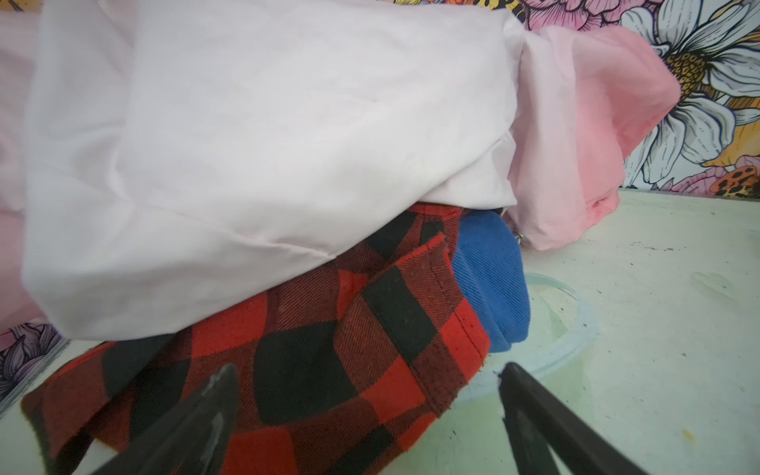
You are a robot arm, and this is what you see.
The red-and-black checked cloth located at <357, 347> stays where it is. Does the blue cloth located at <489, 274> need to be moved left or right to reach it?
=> left
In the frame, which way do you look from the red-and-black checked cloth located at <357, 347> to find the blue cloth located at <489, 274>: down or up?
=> up
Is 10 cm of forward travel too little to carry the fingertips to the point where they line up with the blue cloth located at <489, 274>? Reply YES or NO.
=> NO
